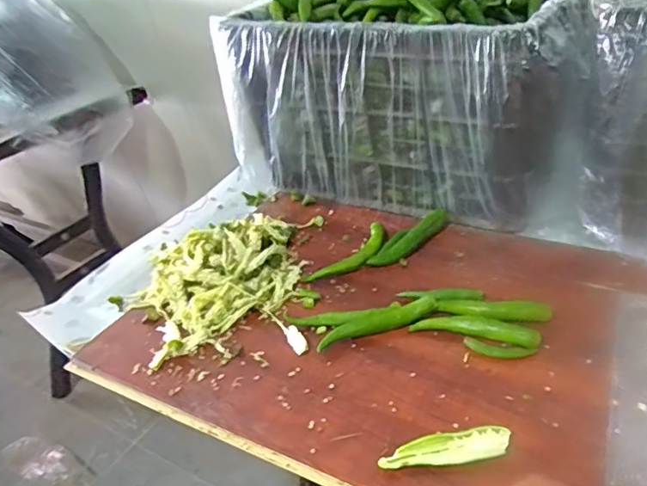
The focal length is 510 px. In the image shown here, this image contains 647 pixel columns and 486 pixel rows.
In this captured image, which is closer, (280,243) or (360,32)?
(360,32)

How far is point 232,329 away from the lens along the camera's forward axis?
62.2 centimetres

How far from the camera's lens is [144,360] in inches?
24.00

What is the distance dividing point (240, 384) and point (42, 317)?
0.30 meters

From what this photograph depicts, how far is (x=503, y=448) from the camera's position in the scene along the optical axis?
1.342 ft

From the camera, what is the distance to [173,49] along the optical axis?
1.37m

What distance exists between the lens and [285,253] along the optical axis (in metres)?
0.71

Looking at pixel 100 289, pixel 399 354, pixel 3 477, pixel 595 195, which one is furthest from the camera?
pixel 3 477

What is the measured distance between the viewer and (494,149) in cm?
59.7

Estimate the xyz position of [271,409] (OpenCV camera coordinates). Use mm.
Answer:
(-48, 164, 515)

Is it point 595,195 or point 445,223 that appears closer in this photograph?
point 595,195

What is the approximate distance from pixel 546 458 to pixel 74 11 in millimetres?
1395

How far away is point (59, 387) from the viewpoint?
165.3 centimetres

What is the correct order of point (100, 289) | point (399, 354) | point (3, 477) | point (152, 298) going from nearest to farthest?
point (399, 354), point (152, 298), point (100, 289), point (3, 477)

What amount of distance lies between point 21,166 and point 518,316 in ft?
6.64

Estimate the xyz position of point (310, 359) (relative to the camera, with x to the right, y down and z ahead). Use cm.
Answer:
(-1.1, 12.6, 55.6)

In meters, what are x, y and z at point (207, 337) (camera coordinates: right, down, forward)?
(-0.126, 0.109, 0.614)

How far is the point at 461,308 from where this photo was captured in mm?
547

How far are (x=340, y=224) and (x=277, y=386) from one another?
11.61 inches

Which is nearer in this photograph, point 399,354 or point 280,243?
point 399,354

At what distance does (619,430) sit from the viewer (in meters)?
0.33

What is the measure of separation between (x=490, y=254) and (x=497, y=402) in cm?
23.1

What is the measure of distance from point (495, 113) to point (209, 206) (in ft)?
1.62
